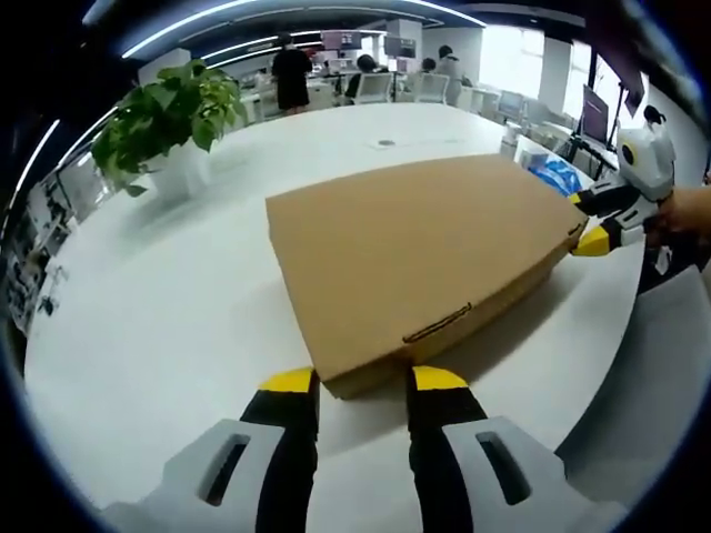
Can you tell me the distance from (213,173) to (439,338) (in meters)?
0.60

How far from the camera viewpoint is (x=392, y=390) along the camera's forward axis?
163 mm

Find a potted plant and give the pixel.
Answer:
(178, 122)

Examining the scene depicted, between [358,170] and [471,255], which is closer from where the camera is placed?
[471,255]

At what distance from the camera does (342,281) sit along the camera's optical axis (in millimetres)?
119

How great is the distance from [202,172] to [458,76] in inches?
145.75

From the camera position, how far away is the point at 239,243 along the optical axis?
281 millimetres

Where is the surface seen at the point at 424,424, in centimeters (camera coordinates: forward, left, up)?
(6.2, -2.0, -5.2)

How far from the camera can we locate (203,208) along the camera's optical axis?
353 mm

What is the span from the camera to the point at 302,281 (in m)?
0.12

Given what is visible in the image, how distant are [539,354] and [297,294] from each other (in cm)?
22.2

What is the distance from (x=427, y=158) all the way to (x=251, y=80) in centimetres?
613.5

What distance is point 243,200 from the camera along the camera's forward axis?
1.164ft

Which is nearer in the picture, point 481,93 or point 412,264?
point 412,264

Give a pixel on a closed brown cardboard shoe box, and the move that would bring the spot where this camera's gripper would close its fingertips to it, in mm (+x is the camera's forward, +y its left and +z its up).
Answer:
(417,250), offset (9, -33, 59)

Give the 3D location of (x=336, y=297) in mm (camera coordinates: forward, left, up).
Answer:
(114, 14, -16)

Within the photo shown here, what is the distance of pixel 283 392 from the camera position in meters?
0.08

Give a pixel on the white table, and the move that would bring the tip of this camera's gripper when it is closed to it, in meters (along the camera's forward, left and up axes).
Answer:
[167, 322], offset (0.073, 0.230, -0.018)

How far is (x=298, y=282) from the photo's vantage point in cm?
12.0

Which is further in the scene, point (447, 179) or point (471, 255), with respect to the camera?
point (447, 179)
